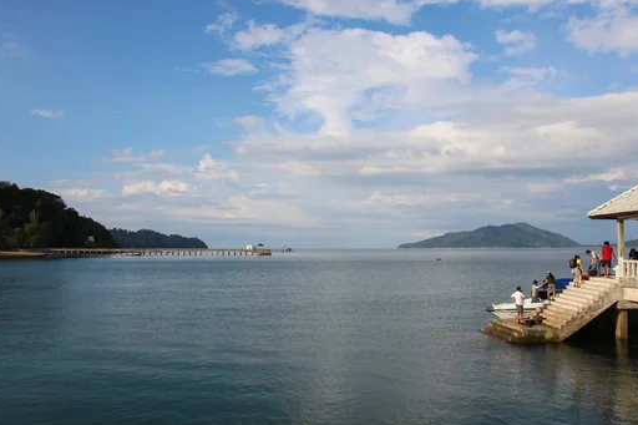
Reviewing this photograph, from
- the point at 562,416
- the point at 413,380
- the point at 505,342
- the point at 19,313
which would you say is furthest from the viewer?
the point at 19,313

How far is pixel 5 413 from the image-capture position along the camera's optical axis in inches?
671

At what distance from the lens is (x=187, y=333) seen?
106 feet

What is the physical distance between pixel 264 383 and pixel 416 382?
5.62 metres

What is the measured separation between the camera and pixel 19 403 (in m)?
18.1

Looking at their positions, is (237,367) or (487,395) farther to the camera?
(237,367)

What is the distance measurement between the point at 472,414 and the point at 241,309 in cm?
2950

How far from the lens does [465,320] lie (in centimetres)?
3663

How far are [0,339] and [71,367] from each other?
8.98 m

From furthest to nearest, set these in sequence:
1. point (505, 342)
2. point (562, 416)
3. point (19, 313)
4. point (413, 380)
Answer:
point (19, 313), point (505, 342), point (413, 380), point (562, 416)

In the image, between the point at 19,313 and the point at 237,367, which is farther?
the point at 19,313

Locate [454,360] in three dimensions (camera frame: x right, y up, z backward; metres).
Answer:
(5.85, -6.41, -24.13)

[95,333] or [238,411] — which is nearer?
[238,411]

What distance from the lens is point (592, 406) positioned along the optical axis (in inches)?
677

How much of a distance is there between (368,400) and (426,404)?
1.88m

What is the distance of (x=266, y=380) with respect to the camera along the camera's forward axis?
21.1 m

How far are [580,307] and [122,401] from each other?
2065 cm

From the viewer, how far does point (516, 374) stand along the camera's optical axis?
21.2m

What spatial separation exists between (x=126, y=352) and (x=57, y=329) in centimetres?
919

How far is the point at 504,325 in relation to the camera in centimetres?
2895

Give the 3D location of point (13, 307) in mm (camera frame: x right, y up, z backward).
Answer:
(-24139, -7478, -44497)

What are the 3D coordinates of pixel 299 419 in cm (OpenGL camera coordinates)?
(-57, -609, -1650)

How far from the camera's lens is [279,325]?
35.3m
